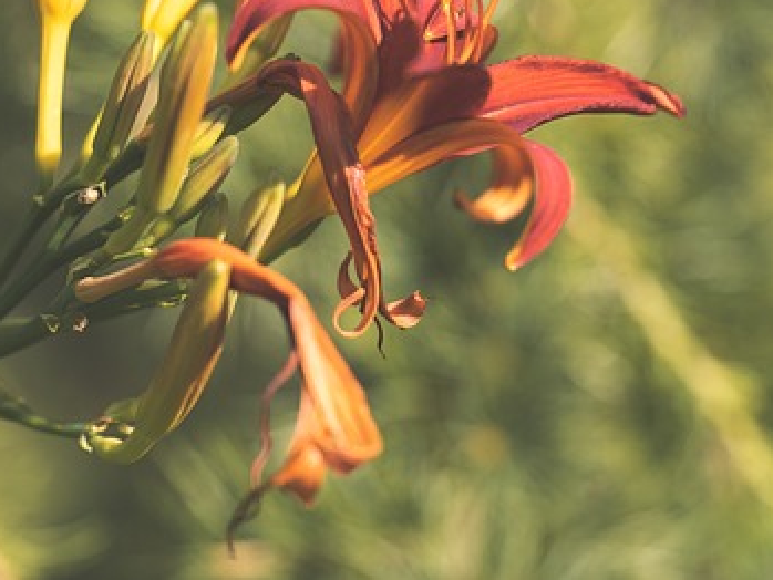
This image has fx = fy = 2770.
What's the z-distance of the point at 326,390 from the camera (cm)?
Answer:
55.5 cm.
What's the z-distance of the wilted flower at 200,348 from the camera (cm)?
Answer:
57.3 cm.
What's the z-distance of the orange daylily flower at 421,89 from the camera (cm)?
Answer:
60.9 cm.
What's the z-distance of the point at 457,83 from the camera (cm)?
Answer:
60.7 cm.
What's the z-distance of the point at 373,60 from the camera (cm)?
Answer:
61.4 cm.
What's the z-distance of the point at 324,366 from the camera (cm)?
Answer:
55.7 cm.
